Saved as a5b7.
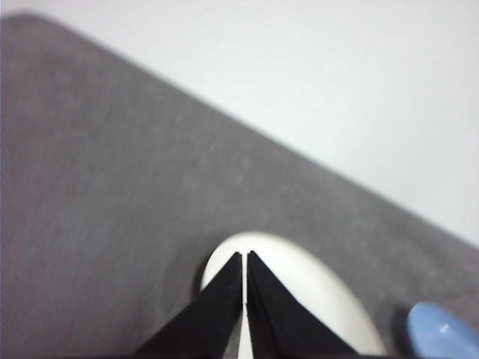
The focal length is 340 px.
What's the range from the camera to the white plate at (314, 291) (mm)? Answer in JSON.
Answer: {"value_mm": 386}
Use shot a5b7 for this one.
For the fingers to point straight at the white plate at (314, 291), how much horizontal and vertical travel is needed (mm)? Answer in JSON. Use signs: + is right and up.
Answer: {"right_mm": 78, "up_mm": -183}
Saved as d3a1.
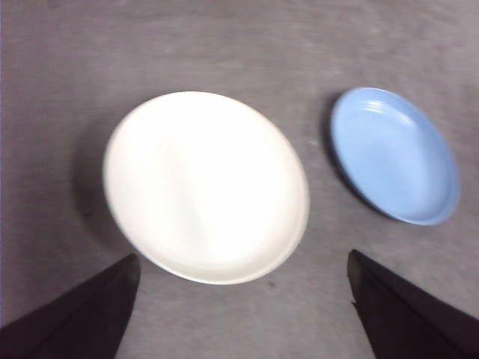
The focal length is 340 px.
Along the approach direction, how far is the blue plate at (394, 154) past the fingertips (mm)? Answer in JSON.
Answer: {"value_mm": 358}
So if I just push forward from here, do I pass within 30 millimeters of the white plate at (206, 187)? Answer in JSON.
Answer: {"value": false}
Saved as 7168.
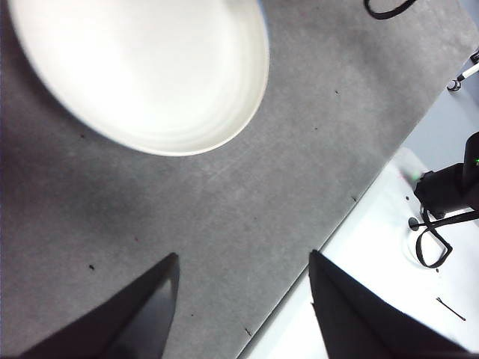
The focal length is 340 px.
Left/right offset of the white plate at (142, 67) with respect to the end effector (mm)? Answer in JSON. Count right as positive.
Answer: {"right_mm": -99}
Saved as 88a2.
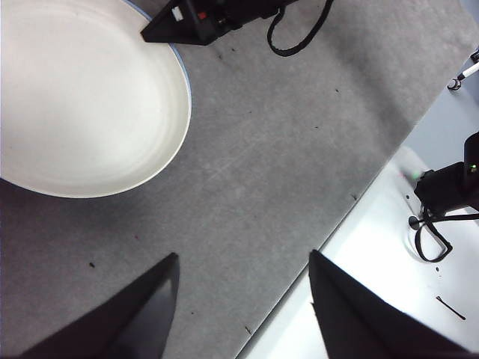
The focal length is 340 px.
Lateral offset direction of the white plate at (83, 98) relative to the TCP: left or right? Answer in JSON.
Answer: {"value": "left"}
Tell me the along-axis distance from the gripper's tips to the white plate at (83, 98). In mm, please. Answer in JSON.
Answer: {"value_mm": 211}
